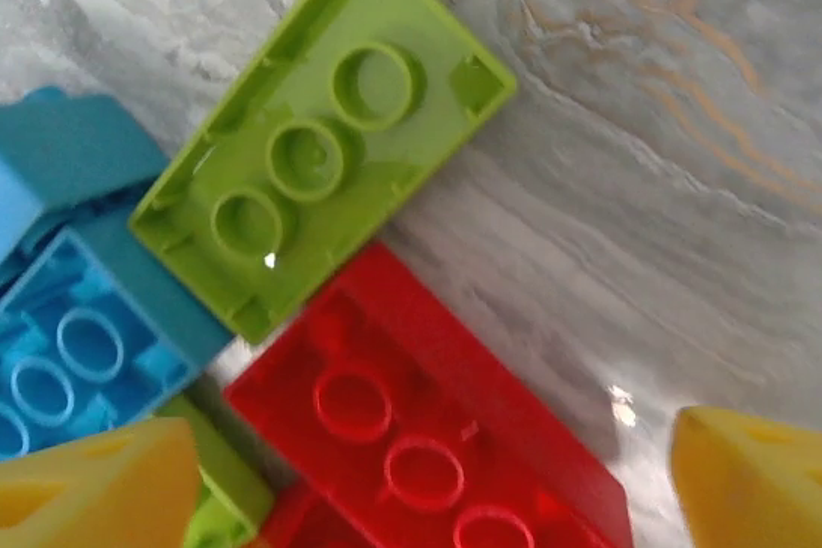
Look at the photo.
1. Scanning this photo from bottom to top, which of the lime brick at <321, 164> or the blue brick at <48, 309> do you reach last?
the lime brick
2. Measuring horizontal pixel position from the image's left edge, is the blue brick at <48, 309> nearer to that edge than the lime brick at <321, 164>?
yes
3. If you're looking at the upside-down red brick at <425, 444> in the image and want to look at the blue brick at <48, 309> next, which way do you shift your gaze, right or left?
left
